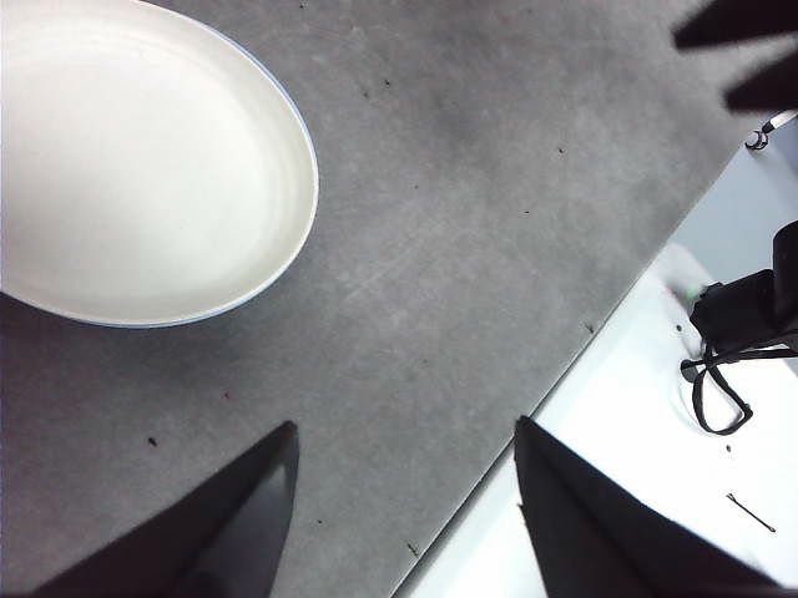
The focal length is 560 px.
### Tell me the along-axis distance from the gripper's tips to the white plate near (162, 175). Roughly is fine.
23 cm

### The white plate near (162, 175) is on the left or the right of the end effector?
Left

